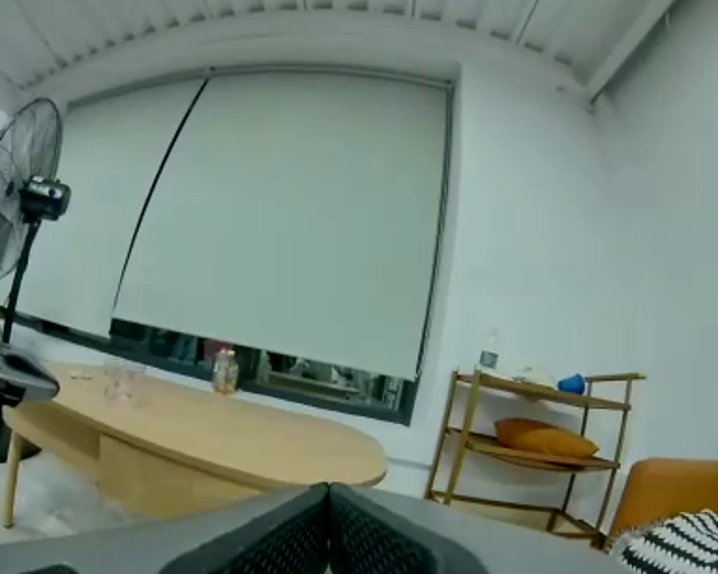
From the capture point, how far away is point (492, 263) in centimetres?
124.2

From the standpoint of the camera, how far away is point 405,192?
61.86 inches

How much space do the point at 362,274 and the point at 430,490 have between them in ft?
3.393

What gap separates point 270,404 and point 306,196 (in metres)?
1.124

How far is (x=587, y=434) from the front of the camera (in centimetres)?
98.7

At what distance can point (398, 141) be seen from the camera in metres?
1.668

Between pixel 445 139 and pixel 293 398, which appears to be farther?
pixel 445 139

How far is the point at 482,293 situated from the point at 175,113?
2325 mm

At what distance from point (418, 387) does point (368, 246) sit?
0.748 metres

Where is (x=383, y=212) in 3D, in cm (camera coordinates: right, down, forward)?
(13.0, -39.6, 153.0)

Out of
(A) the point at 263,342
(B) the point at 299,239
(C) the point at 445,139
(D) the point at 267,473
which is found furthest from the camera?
(C) the point at 445,139

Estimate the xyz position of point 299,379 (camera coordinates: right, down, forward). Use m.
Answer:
(-0.310, 0.475, 1.381)

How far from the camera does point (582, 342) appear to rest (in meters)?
1.156

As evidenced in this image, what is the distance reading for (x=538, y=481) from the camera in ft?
3.193

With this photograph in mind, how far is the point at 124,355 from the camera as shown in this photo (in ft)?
4.356

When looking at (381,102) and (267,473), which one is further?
(381,102)

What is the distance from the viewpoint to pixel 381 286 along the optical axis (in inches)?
55.88

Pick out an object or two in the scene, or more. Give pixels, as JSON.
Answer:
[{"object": "standing fan", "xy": [17, 194]}]
